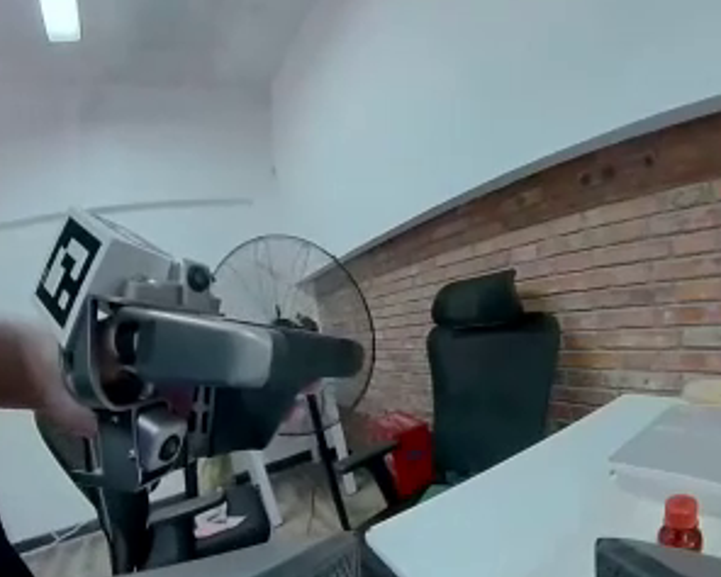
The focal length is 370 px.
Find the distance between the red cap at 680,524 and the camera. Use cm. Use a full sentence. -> Along the camera's viewing axis, the red cap at 680,524 is 19.3 cm out.
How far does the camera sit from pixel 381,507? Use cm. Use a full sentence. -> Looking through the camera, pixel 381,507 is about 195.9 cm away.
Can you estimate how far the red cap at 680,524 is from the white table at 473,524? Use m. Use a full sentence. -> A string stretched from the white table at 473,524 to the red cap at 680,524 would measure 0.314 m.
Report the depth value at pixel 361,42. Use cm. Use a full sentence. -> Measured from the camera, pixel 361,42 is 180.6 cm away.
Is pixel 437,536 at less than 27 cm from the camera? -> No
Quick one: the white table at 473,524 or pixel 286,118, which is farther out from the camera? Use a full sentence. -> As for pixel 286,118 and the white table at 473,524, the farther away is pixel 286,118.
